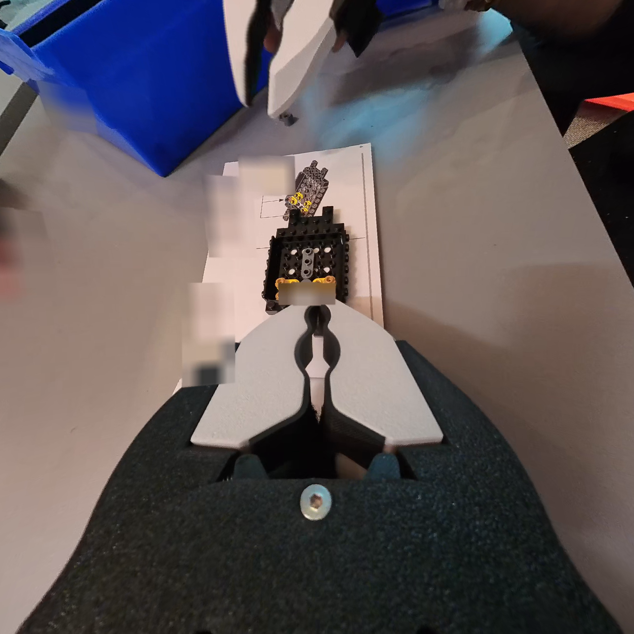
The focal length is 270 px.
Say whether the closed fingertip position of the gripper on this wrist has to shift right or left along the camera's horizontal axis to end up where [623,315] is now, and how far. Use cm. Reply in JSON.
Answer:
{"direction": "right", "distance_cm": 16.4}

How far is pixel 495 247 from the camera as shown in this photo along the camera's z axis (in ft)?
0.555

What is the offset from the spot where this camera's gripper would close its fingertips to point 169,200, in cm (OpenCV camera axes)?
(-13.2, -9.6, 9.4)

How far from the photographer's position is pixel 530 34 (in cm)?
24.3

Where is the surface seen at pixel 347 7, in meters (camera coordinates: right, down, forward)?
(0.016, -0.164, 0.141)

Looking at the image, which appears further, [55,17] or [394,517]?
[55,17]

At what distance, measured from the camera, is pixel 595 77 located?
0.812ft

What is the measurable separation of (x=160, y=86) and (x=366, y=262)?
212mm

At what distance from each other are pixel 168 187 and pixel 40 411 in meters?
0.202

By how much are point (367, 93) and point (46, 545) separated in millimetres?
400

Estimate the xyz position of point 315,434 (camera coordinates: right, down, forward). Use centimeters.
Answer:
(-0.1, 6.4, 14.6)

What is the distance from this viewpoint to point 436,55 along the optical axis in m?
0.247

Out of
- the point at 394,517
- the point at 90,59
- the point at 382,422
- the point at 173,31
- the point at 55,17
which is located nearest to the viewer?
the point at 394,517

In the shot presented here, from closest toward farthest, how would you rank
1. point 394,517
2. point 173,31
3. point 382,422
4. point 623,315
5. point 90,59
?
1. point 394,517
2. point 382,422
3. point 623,315
4. point 90,59
5. point 173,31

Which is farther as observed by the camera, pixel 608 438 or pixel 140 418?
pixel 140 418

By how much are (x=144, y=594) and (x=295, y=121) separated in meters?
0.306

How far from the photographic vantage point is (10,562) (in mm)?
149

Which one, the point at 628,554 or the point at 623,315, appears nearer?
the point at 628,554

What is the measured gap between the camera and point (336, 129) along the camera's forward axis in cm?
23.5

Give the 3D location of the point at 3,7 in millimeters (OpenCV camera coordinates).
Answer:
(-2610, -2579, 2216)

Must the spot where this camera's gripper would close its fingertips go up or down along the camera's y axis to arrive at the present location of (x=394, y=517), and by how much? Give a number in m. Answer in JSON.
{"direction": "down", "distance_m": 0.044}

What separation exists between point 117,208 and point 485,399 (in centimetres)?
32.7

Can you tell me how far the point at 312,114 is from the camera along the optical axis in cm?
24.8

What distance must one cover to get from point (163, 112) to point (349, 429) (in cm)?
28.2

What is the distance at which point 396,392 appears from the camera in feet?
0.250

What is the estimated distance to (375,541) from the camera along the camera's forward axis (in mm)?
45

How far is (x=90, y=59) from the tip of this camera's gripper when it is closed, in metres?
0.214
